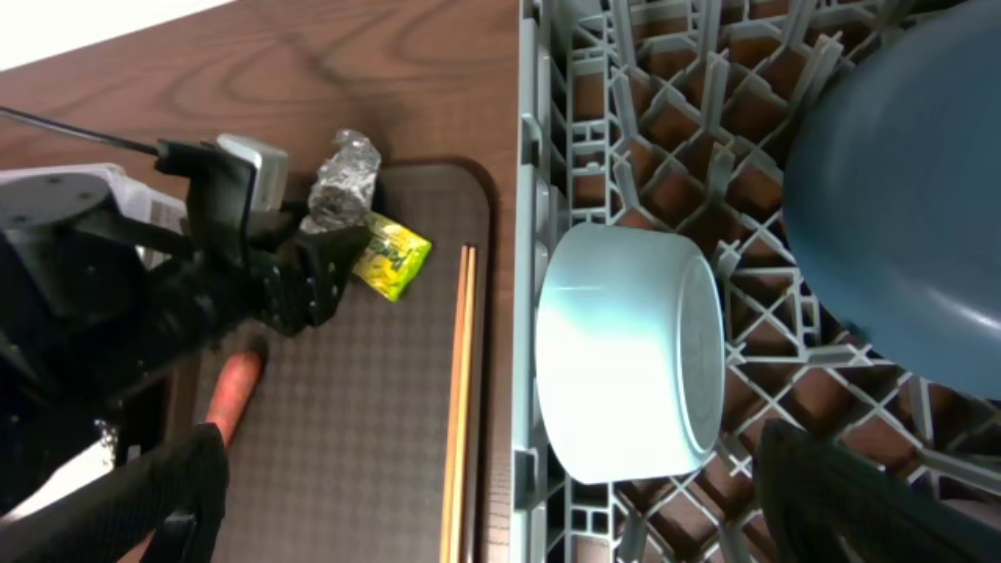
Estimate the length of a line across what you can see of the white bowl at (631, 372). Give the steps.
Physical size ≈ 10.2 cm
Edge pixels: (629, 229), (629, 479)
Size in the image = 479 - 229 = 250 px
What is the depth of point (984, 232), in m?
0.208
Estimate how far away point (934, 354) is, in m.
0.225
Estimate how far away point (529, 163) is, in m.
0.303
